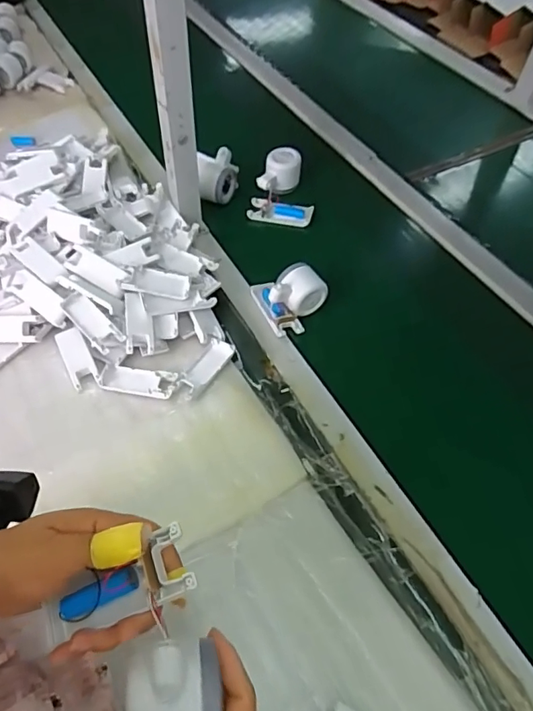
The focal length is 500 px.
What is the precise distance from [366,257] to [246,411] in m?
0.37

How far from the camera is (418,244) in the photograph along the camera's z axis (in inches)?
33.26

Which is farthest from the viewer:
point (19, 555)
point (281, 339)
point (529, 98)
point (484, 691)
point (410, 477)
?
point (529, 98)

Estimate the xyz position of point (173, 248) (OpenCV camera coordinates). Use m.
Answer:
(-0.147, -0.149, 0.763)

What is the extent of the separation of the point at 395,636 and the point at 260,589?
0.455 ft

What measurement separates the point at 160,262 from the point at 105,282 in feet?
0.28

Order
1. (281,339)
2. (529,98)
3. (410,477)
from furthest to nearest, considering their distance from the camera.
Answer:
1. (529,98)
2. (410,477)
3. (281,339)

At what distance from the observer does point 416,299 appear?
856 millimetres

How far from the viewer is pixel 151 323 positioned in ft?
2.24

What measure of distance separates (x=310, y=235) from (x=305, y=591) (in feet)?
1.87

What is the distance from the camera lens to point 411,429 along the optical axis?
2.840 ft

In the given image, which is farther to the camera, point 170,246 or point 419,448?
point 419,448

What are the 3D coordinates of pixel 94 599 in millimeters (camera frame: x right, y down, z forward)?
(-100, 143, 258)

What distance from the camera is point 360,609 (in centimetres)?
50.0

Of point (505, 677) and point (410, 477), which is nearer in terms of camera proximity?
point (505, 677)

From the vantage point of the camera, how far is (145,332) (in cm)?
67.3

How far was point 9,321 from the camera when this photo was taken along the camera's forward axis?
68.3 cm

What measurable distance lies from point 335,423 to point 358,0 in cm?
124.5

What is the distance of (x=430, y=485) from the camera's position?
833 millimetres

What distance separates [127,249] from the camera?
2.404 feet

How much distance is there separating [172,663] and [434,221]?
0.79 metres

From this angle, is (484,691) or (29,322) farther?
(29,322)

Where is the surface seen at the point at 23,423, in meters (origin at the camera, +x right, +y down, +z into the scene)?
(-0.332, 0.096, 0.620)
